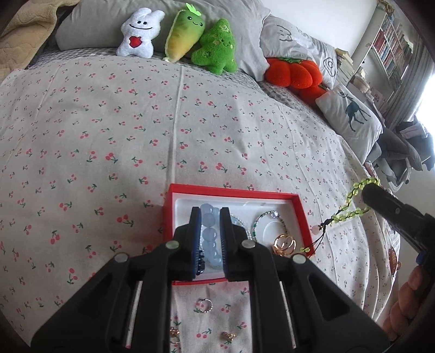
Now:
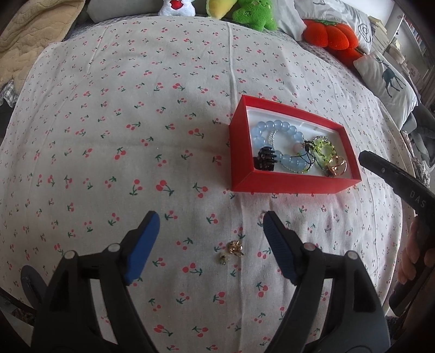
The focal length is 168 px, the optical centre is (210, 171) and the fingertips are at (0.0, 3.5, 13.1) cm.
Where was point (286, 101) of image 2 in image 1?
[232, 169]
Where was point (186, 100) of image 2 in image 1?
[118, 176]
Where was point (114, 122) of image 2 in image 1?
[48, 197]
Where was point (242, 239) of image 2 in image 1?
[178, 326]
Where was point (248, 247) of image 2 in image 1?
[185, 331]
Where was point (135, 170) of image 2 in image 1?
[69, 258]
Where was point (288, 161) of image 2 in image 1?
[219, 262]
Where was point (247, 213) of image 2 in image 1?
[181, 302]
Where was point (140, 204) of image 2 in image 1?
[77, 293]
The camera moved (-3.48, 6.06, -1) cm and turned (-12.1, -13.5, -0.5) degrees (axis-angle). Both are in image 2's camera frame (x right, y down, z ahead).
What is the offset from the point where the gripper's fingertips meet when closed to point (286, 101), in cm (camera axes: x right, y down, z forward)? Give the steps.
Same point in image 1: (232, 169)
Lens distortion: too large to triangulate
Depth by eye ≈ 24.1 cm
Right of the camera ≈ 12.6 cm
Down from the camera ≈ -11.5 cm
From the fingertips = (right, down, depth) - fingertips = (12.6, -11.5, 24.1) - (0.0, 3.5, 13.1) = (12.6, -15.0, 11.0) cm
Between the fingers? no
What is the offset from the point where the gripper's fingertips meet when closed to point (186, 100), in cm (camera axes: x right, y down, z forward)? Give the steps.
Same point in image 1: (118, 176)
Lens distortion: too large to triangulate
Depth by eye ≈ 21.0 cm
Right of the camera ≈ -3.1 cm
Down from the camera ≈ -9.5 cm
From the fingertips = (right, down, depth) - fingertips = (-3.1, -9.5, 21.0) - (0.0, 3.5, 13.1) = (-3.1, -13.0, 7.9) cm
Between the fingers? no
